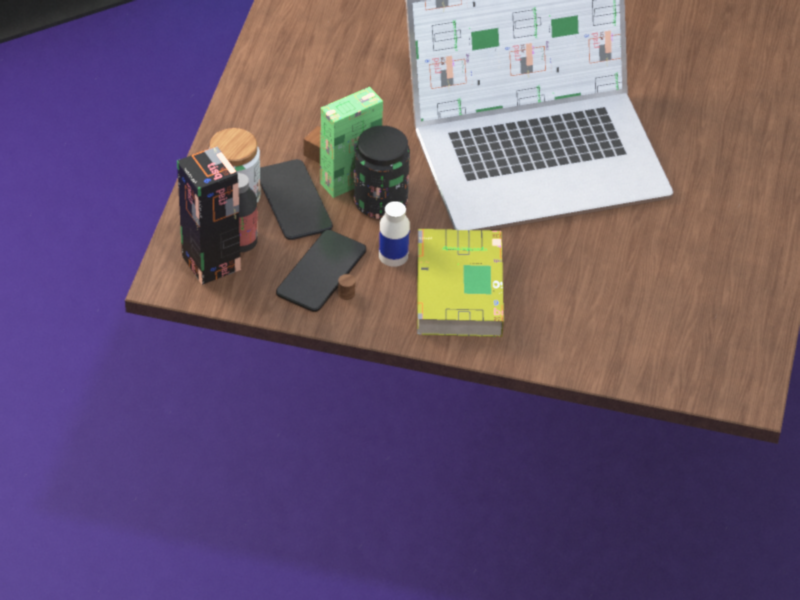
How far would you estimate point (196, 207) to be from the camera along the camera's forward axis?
362.8cm

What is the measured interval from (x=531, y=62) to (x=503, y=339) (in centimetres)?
52.5

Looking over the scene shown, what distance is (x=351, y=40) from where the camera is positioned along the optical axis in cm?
412.3

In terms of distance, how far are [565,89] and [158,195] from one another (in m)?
1.112

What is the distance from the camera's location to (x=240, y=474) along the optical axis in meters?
4.374

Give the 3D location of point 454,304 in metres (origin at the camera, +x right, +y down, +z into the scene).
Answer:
(0.081, 0.007, 3.684)

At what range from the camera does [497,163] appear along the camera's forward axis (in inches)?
154.27

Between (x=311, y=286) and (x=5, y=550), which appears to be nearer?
(x=311, y=286)

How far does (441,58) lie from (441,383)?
0.801 m

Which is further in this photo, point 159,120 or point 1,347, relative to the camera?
point 159,120

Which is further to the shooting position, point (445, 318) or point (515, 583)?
point (515, 583)

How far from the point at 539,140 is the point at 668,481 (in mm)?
761

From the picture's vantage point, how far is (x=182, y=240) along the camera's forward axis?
3.748 meters

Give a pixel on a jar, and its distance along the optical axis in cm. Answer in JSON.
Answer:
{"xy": [381, 170], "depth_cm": 376.3}

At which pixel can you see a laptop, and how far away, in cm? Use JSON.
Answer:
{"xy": [528, 110], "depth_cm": 400.4}

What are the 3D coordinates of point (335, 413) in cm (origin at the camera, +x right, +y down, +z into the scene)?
(-11.6, 20.4, 447.3)

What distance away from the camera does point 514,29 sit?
3.940 meters

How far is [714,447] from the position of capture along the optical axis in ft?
14.584

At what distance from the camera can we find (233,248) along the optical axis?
146.58 inches
